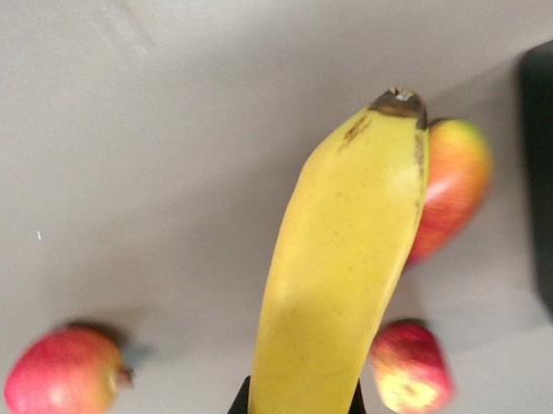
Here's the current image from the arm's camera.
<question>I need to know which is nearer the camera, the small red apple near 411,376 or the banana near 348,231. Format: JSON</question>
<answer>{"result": "banana"}</answer>
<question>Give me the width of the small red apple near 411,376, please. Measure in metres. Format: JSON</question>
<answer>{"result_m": 0.06}</answer>
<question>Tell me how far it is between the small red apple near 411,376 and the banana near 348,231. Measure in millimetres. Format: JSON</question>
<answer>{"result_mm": 255}</answer>
